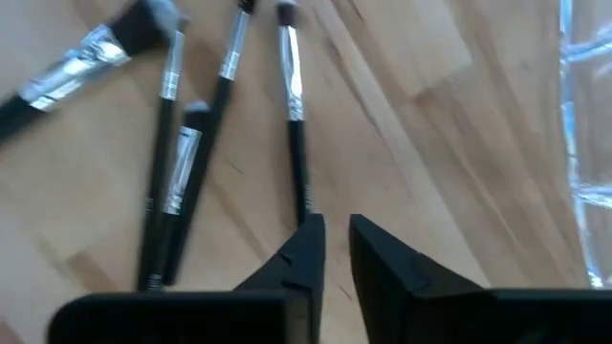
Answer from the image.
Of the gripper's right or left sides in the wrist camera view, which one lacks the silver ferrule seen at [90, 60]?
right
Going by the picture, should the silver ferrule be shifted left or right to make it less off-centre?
right
